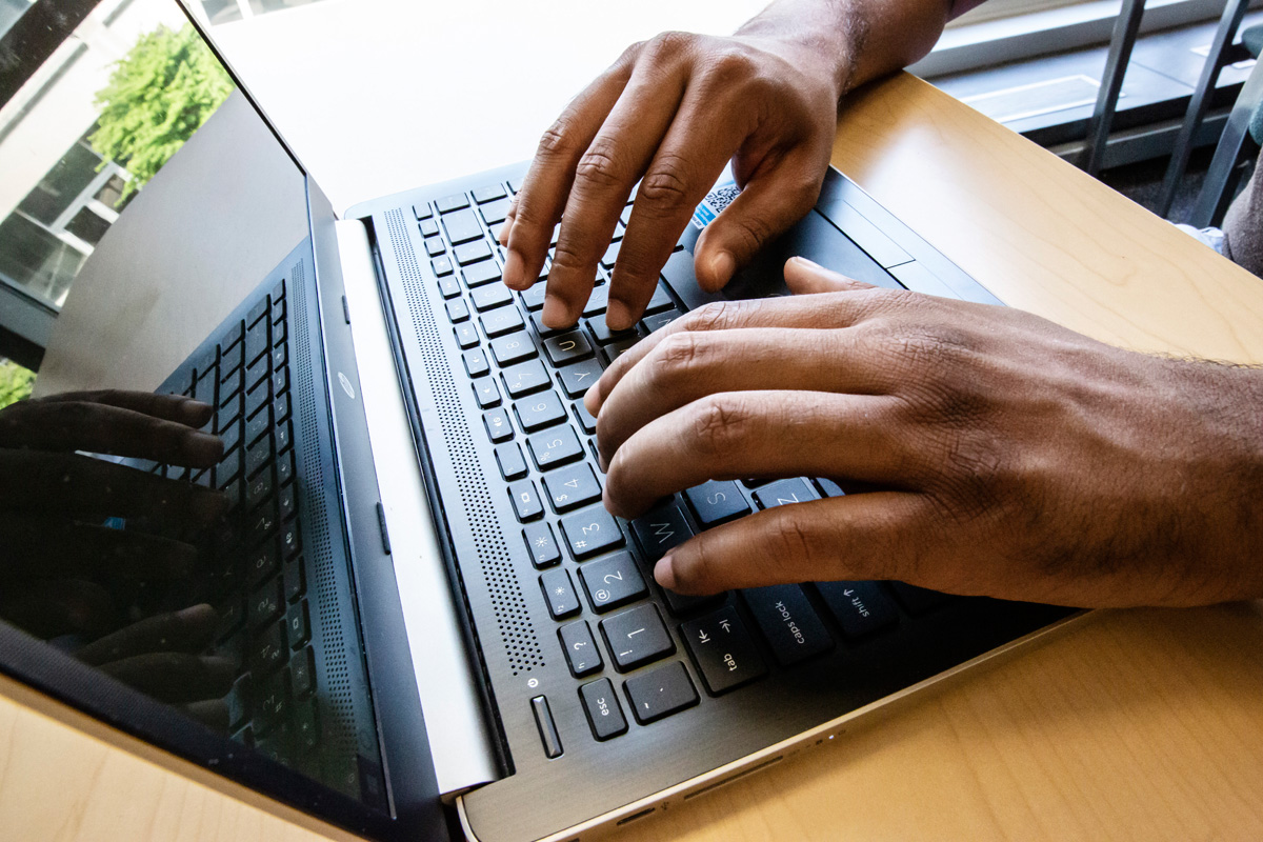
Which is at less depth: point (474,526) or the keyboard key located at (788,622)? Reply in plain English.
The keyboard key located at (788,622) is closer.
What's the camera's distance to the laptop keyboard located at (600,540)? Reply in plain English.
About 31.5 cm from the camera.
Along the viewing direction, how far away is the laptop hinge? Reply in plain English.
Its depth is about 33.0 cm.
